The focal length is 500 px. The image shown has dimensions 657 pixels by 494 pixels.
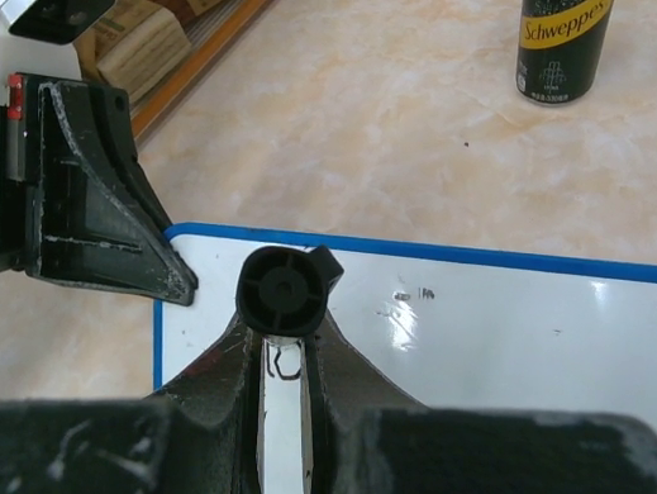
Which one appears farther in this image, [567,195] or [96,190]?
[567,195]

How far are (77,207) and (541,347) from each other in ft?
0.724

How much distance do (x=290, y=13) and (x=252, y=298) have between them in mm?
554

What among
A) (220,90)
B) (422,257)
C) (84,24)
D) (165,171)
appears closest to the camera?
(422,257)

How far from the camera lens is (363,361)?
10.1cm

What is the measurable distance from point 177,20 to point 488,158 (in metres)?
0.400

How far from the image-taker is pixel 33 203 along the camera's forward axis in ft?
0.775

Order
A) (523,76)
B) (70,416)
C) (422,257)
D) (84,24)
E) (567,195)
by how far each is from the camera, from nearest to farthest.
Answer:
(70,416), (422,257), (84,24), (567,195), (523,76)

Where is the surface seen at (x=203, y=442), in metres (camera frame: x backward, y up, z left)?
(-0.043, -0.017, 0.011)

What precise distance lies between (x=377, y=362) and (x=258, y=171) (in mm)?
278

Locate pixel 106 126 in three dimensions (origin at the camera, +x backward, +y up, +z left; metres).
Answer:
(-0.252, 0.063, 0.116)

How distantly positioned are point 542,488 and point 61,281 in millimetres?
256

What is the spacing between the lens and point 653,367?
17.1cm

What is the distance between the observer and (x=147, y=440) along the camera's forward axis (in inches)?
1.40

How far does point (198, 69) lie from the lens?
1.744 ft

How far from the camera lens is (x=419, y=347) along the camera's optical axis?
0.204 m

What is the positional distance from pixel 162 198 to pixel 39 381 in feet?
0.625

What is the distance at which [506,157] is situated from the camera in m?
0.383

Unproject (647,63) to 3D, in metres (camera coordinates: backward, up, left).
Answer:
(-0.392, 0.142, -0.247)

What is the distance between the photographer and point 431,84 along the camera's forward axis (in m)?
0.445

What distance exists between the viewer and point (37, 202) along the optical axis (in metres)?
0.236

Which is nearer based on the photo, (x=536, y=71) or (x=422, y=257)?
(x=422, y=257)

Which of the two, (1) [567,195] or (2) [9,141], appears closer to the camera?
(2) [9,141]
